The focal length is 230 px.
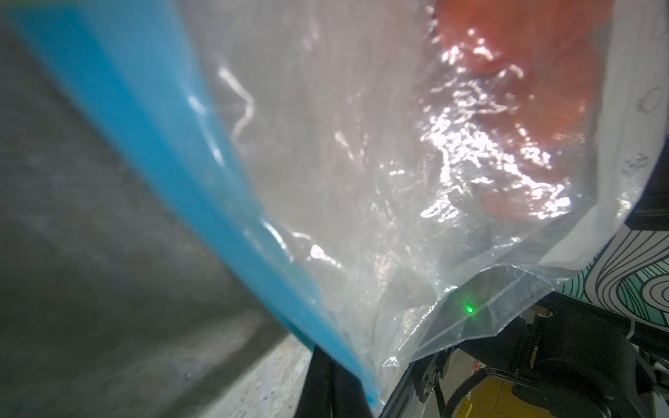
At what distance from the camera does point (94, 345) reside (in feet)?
0.180

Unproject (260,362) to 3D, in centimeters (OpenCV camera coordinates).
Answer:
(-2.7, 5.5, 9.1)

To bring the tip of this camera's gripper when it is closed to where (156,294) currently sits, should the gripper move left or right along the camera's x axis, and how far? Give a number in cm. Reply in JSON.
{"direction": "left", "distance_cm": 4.6}

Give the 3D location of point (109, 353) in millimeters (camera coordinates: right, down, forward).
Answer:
(-54, 32, 57)

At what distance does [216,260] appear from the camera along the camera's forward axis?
0.070 meters

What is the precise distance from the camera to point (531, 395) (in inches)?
8.91

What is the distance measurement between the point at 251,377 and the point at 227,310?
32mm

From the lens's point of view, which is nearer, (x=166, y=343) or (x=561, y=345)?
(x=166, y=343)

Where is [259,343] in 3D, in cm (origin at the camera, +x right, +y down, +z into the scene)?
(-2.7, 4.7, 8.9)

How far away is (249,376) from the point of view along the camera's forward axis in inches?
3.51

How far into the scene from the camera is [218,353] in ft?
0.255

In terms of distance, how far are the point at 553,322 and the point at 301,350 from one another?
27.8 cm

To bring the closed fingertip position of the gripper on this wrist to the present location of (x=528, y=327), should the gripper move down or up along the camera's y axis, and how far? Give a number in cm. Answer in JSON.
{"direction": "down", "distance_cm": 6.4}

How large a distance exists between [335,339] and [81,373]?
0.225 ft

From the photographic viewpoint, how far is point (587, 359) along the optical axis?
20.3 cm

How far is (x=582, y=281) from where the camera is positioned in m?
0.473

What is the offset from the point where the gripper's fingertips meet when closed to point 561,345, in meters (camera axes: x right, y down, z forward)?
(0.215, 0.067, 0.124)

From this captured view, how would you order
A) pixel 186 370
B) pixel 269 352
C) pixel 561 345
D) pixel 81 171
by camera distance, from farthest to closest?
pixel 561 345 > pixel 269 352 > pixel 186 370 > pixel 81 171

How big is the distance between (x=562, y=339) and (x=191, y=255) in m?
0.319

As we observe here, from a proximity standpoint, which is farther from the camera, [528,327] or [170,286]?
[528,327]

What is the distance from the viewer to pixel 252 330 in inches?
3.36

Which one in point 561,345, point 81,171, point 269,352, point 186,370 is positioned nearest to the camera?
point 81,171

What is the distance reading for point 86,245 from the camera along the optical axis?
0.162ft

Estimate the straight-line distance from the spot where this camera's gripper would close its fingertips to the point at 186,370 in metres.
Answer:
0.050

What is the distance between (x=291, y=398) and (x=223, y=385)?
0.042m

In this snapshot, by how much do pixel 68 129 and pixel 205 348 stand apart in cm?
6.3
